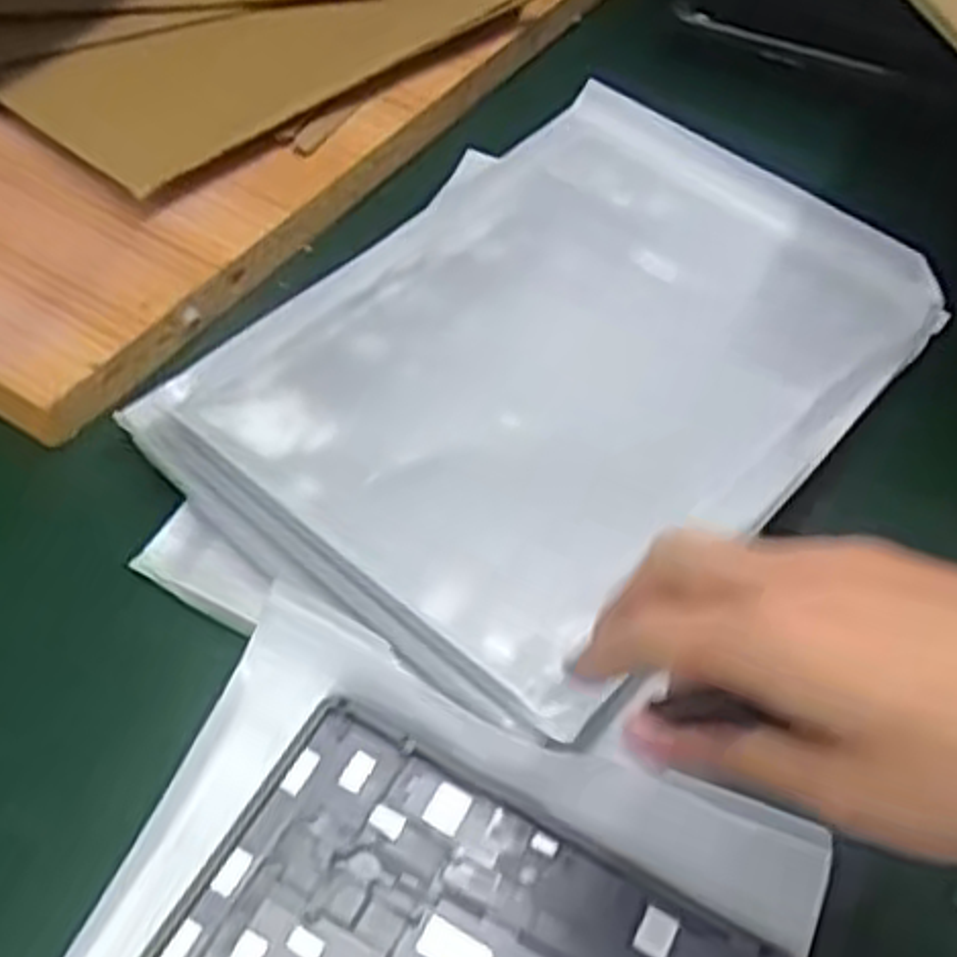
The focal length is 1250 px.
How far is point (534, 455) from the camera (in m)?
0.491
